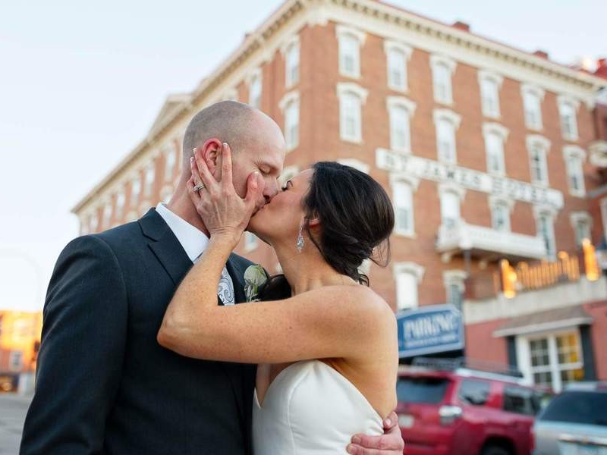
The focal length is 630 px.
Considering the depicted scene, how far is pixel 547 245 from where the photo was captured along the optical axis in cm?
3439

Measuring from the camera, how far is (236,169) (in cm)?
256

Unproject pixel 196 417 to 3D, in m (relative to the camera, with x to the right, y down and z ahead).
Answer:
(-0.37, 0.65, 2.15)

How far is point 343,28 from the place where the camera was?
30721 millimetres

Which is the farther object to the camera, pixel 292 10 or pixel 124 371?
pixel 292 10

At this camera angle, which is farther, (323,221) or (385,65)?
(385,65)

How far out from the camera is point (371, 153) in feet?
98.9

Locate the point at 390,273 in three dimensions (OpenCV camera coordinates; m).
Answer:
(4.00, 2.12, 29.30)

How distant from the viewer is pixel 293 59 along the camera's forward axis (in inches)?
1226

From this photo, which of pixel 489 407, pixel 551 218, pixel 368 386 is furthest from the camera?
pixel 551 218

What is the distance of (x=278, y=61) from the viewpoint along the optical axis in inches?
1270

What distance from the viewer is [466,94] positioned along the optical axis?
112ft

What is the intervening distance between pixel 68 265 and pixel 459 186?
31429 mm

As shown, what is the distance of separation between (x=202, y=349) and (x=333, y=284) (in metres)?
0.67

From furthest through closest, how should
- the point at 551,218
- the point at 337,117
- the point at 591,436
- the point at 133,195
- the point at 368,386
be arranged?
the point at 133,195 > the point at 551,218 > the point at 337,117 > the point at 591,436 > the point at 368,386

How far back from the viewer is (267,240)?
279cm

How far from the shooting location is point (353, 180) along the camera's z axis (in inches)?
107

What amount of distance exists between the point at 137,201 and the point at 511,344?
30358 mm

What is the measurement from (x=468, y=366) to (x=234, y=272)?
48.3 feet

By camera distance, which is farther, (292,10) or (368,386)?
(292,10)

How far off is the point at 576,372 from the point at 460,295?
8920mm

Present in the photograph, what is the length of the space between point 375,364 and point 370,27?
3123cm

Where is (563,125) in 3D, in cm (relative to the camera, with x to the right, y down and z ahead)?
(1512, -594, 3721)
